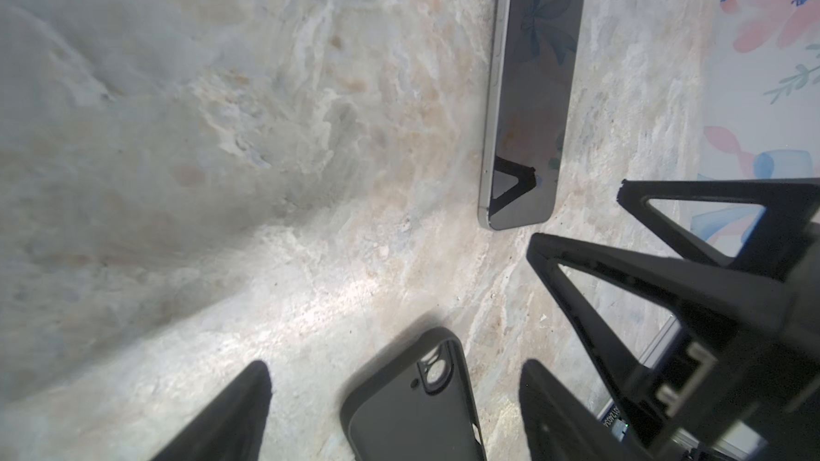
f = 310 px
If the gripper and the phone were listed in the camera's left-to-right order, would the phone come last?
yes
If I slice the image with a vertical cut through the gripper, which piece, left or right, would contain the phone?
right
